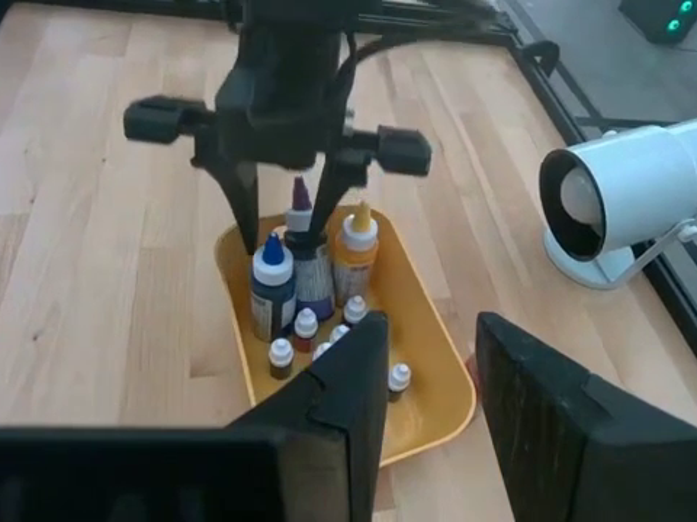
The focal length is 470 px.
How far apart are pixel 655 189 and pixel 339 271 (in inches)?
10.84

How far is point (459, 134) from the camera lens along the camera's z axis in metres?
0.612

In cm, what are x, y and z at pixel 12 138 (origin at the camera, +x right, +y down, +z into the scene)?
(-33.5, -12.3, 50.6)

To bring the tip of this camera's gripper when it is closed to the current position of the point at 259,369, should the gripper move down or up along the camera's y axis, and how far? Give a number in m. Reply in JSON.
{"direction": "down", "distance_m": 0.067}

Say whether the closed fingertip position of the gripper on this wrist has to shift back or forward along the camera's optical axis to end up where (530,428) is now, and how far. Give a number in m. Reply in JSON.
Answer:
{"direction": "back", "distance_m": 0.033}

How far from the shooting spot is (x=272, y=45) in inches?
9.40

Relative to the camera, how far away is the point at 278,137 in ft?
0.789

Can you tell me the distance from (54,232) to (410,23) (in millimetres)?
581

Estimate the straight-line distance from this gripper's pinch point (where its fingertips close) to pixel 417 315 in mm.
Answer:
262

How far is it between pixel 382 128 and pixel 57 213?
327 millimetres

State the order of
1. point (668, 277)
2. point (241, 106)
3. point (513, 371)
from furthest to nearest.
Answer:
point (668, 277), point (241, 106), point (513, 371)

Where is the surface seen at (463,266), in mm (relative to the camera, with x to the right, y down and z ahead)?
(119, 5, 479)

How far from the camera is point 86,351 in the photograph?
0.380 meters

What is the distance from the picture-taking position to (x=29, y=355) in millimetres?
374

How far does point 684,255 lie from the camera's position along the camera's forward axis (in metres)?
1.700

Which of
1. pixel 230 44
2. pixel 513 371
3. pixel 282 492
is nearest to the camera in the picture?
pixel 282 492

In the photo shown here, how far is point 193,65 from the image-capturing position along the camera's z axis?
0.621 m

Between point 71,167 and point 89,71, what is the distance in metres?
0.167

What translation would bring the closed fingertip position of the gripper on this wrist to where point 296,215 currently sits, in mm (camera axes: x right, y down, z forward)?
(-56, -51, 234)

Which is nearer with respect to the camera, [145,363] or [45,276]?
[145,363]

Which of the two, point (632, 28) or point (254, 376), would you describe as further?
point (632, 28)

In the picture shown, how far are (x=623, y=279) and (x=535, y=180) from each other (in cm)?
16.7

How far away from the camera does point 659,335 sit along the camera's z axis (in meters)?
0.453

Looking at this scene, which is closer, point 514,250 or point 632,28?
point 514,250

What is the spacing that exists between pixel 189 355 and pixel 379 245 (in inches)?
7.01

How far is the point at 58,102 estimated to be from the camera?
1.797 feet

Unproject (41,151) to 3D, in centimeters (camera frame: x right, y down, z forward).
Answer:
(-30.4, -10.9, 50.0)
